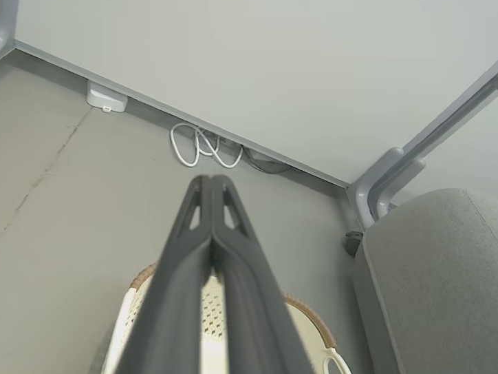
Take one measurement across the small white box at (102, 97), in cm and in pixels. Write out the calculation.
Physical size ≈ 9.0 cm
Edge pixels: (88, 91), (124, 108)
Size in pixels = √((124 − 88)² + (108 − 91)²) = 40 px
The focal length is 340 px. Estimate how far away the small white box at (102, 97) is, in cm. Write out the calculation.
Distance = focal length × physical size ÷ size in pixels = 340 × 9.0 ÷ 40 = 76.5 cm
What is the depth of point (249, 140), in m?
0.860
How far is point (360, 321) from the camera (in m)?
0.716
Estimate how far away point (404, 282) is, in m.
0.581
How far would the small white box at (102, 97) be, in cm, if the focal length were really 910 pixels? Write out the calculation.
Distance = focal length × physical size ÷ size in pixels = 910 × 9.0 ÷ 40 = 204.8 cm
